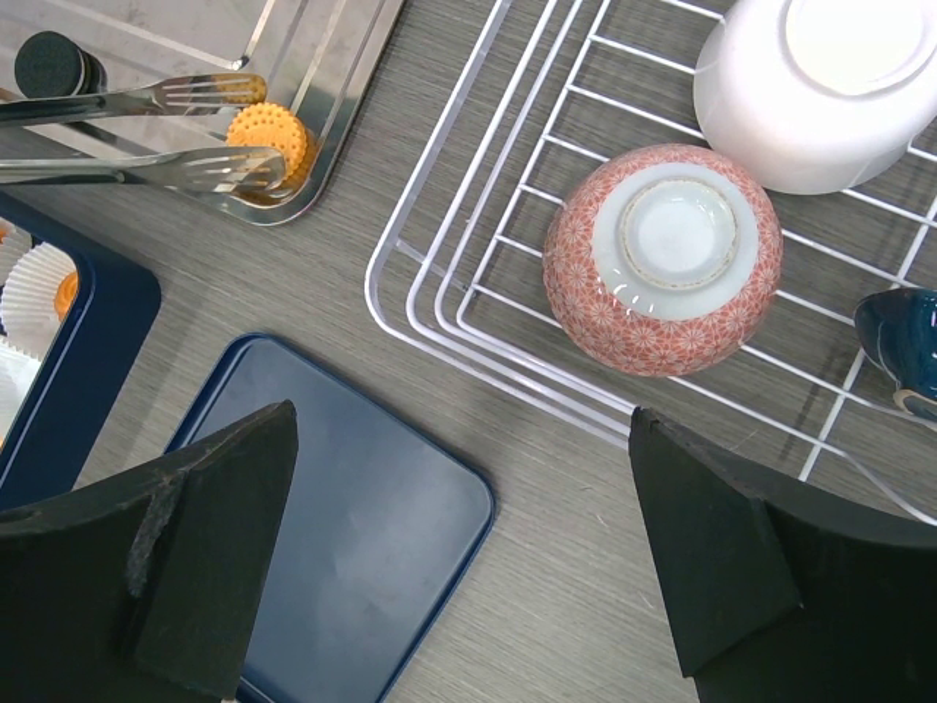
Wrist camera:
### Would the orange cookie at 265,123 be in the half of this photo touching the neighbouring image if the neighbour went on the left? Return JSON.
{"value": "yes"}

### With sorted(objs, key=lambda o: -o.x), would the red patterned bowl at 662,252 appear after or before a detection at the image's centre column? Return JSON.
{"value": "before"}

